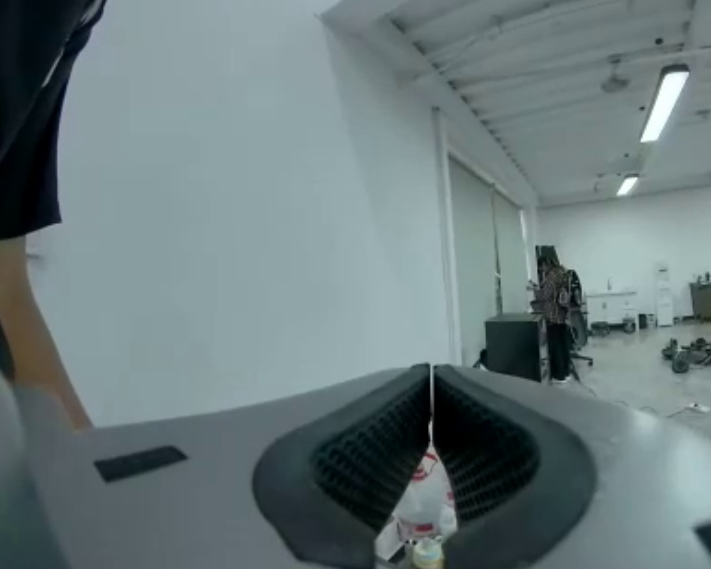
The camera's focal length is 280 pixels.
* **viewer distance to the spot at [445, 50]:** 1.34 metres
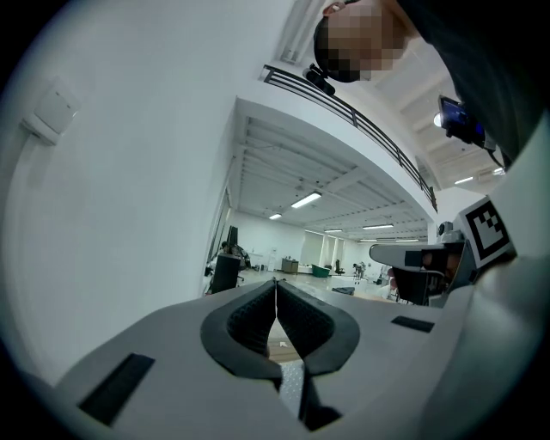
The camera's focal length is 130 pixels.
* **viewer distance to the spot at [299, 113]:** 1.11 metres
